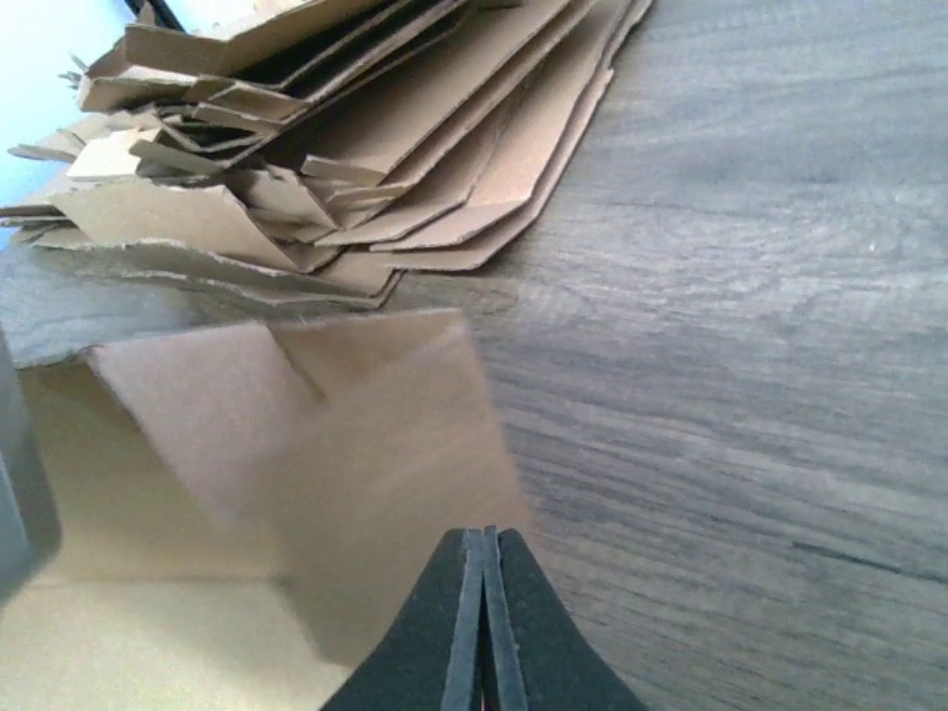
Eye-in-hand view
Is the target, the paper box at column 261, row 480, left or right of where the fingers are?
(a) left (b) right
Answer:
(a) left
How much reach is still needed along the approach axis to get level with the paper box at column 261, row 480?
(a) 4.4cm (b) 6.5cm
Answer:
(a) 4.4cm
